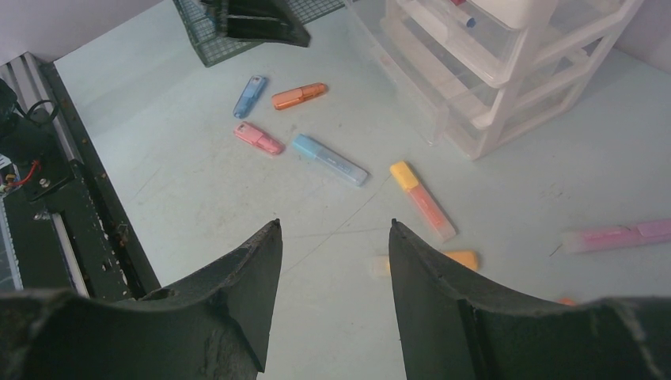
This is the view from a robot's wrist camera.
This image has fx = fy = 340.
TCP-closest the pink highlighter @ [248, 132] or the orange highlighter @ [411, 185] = the orange highlighter
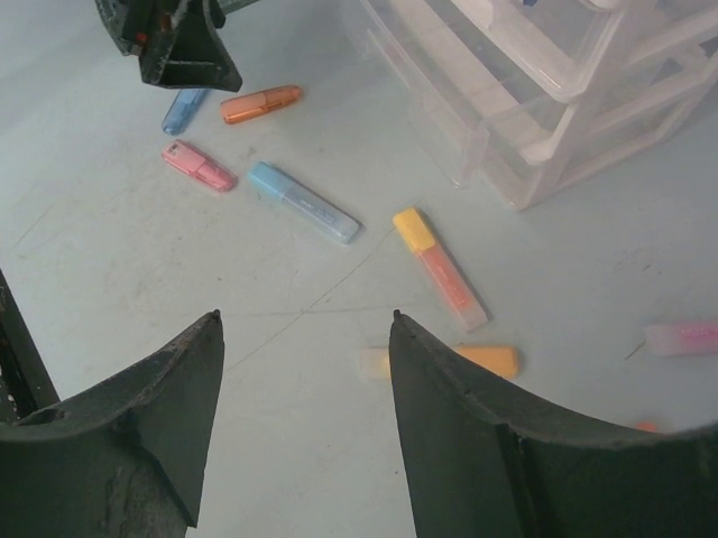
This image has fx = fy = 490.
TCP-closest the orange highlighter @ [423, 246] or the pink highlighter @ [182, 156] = the orange highlighter
